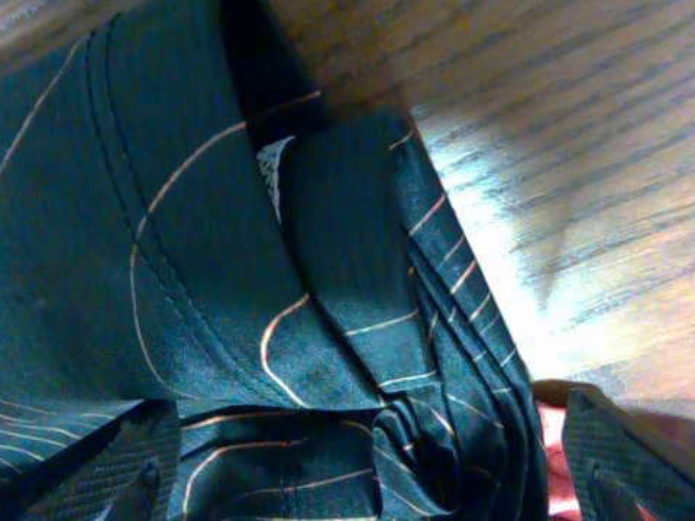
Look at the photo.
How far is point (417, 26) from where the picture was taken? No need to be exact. I'd estimate 7 cm.
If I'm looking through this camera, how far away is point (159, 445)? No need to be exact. Looks like 9 cm.
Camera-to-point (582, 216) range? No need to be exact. About 9 cm from the camera.
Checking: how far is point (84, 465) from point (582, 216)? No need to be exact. Just about 9 cm.
